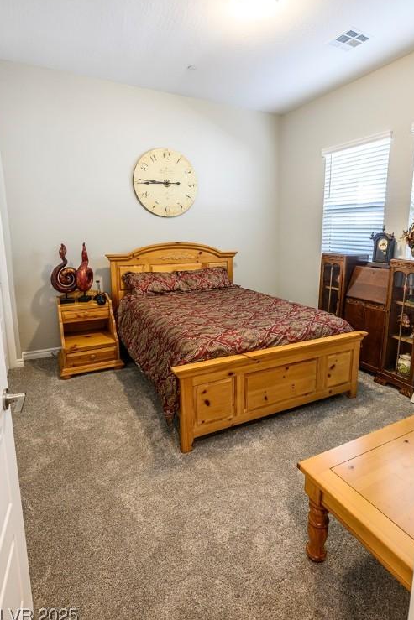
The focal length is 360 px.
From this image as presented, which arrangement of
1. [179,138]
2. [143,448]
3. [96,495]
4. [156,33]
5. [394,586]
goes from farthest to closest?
[179,138], [156,33], [143,448], [96,495], [394,586]

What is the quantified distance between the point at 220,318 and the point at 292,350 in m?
0.63

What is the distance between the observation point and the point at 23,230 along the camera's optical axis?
352cm

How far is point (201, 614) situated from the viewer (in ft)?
4.16

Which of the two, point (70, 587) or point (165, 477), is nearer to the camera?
point (70, 587)

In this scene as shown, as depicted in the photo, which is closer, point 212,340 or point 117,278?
point 212,340

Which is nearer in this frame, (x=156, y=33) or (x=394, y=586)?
(x=394, y=586)

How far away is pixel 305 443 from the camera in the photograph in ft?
7.40

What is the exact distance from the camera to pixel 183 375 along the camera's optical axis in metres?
2.08

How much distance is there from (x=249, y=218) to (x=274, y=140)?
42.0 inches

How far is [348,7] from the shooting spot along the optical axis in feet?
8.02

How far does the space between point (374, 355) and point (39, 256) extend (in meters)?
3.38

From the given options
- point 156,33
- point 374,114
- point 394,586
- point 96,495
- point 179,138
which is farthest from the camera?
point 179,138

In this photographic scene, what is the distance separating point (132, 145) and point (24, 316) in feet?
7.02

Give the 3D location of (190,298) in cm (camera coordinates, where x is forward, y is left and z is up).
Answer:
(353, 17, 12)

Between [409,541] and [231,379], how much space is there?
1.30 metres

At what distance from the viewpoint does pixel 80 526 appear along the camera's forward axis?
5.41 feet

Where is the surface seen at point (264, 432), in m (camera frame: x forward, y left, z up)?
(2.39, -0.39, -0.82)

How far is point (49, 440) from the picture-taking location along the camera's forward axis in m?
2.33

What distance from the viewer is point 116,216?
3920mm

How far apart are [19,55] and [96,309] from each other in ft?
7.57

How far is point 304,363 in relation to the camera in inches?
101

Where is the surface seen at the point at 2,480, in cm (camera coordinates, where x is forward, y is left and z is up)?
(94, 54, -45)
